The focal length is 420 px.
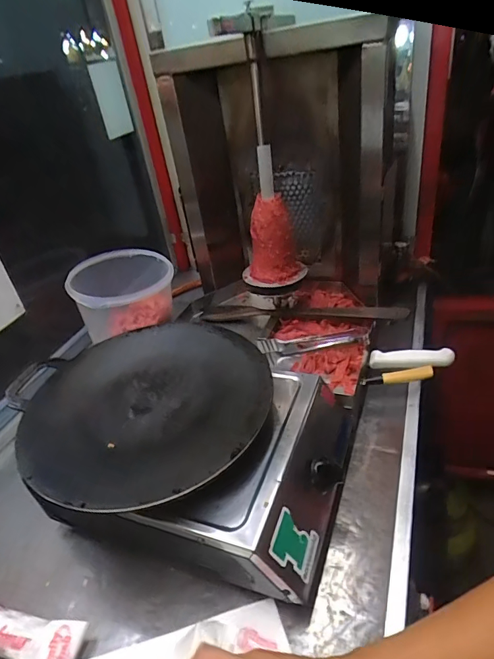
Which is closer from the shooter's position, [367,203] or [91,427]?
[91,427]

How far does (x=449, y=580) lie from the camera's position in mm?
1306

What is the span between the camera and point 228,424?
543mm

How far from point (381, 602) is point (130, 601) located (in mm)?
302

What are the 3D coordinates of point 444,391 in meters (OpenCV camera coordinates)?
(0.564, 0.176, 1.212)

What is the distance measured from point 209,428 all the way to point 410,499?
0.295 meters

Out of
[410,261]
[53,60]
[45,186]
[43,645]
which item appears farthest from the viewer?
[45,186]

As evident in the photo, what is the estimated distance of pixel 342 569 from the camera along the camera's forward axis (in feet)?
1.714

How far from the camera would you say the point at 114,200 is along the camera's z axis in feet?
4.198

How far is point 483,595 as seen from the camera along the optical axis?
0.388 meters

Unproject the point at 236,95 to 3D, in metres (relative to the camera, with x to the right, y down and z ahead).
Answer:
(-0.020, -0.422, 0.765)

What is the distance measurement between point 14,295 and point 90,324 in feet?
0.554

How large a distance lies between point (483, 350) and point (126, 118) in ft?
3.467

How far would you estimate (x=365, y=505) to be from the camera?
0.583 meters

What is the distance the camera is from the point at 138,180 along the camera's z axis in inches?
45.23

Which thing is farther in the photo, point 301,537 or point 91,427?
point 91,427

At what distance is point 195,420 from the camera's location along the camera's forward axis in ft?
1.853

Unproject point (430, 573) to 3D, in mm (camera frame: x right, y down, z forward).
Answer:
(571, 758, 1321)

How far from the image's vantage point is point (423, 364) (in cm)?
74.8

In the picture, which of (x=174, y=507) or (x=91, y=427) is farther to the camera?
(x=91, y=427)

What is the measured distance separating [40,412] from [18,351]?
0.337 meters

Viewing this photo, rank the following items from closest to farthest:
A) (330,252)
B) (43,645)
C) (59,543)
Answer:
1. (43,645)
2. (59,543)
3. (330,252)

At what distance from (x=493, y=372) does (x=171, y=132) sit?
1005mm
